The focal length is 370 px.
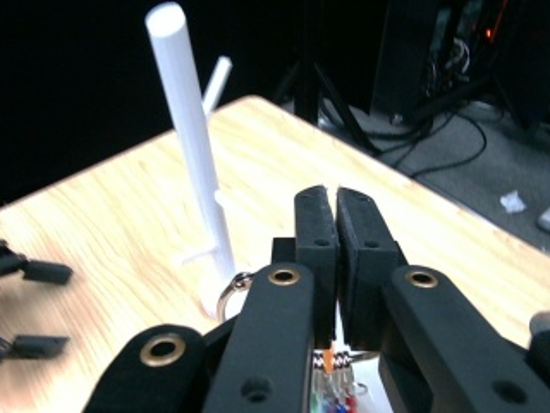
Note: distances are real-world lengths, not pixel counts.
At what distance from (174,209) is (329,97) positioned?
109.4 centimetres

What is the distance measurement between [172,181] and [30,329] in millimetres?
225

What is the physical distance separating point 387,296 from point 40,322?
397 millimetres

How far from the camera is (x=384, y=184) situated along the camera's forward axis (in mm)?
470

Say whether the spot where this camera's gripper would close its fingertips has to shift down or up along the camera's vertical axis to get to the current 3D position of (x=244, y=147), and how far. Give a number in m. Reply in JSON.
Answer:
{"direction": "up", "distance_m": 0.093}

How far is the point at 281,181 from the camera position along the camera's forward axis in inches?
19.25

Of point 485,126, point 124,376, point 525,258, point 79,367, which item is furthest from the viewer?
point 485,126

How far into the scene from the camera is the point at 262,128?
57.9 cm

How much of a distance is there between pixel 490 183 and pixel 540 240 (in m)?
0.285

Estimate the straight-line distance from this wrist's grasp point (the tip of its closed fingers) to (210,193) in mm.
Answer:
174

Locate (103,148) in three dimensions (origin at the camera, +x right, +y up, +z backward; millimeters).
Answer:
(-457, 155, -1033)

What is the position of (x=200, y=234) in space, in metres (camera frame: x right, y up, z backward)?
(-0.085, -0.032, -0.435)

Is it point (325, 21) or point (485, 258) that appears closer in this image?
point (485, 258)

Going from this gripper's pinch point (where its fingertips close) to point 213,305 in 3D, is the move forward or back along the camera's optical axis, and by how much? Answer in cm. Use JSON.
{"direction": "forward", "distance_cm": 24.2}

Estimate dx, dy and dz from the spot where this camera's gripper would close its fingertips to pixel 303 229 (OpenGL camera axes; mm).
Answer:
(-10, 1, 24)

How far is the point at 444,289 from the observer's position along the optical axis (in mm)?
67

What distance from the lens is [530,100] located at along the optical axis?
1304mm

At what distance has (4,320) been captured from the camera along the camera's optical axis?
375 mm

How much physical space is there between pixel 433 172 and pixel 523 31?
0.656m

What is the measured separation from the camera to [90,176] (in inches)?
20.70

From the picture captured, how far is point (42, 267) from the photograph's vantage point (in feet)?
1.235

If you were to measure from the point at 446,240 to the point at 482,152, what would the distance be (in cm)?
131.1

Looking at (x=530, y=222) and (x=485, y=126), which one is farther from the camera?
(x=485, y=126)

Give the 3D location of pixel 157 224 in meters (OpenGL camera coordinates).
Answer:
(-0.138, -0.021, -0.451)

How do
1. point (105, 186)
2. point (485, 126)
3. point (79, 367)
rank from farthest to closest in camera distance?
point (485, 126) → point (105, 186) → point (79, 367)

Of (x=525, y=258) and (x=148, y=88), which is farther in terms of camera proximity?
(x=148, y=88)

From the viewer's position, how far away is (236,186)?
488 millimetres
